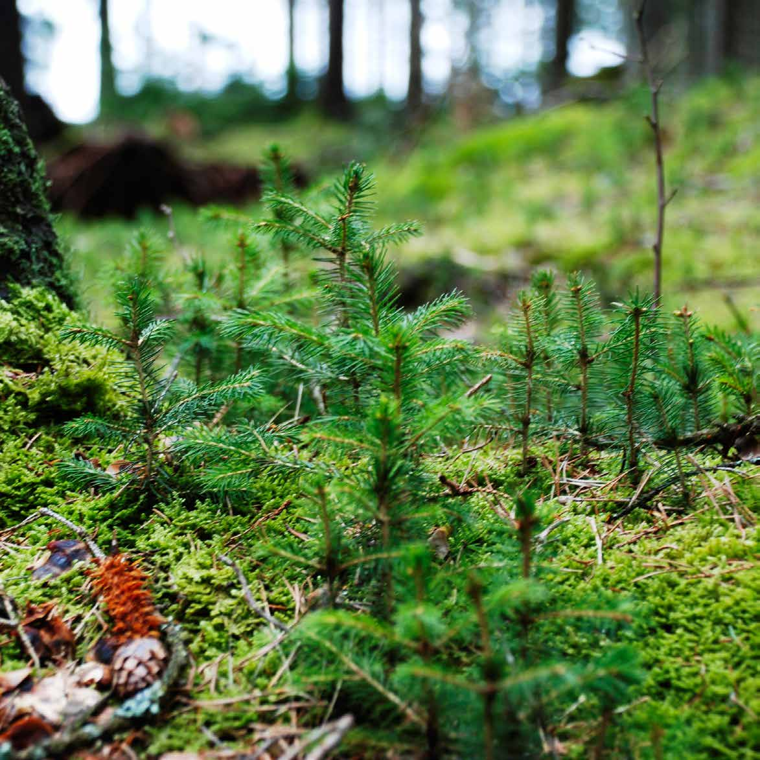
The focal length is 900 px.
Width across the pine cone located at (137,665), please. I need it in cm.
3.8
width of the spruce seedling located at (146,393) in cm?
13.7
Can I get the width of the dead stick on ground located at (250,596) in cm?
0.5
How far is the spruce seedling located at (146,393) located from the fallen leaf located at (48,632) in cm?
17.1
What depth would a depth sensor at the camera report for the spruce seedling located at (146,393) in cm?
63.0
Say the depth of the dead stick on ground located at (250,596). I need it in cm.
55.6
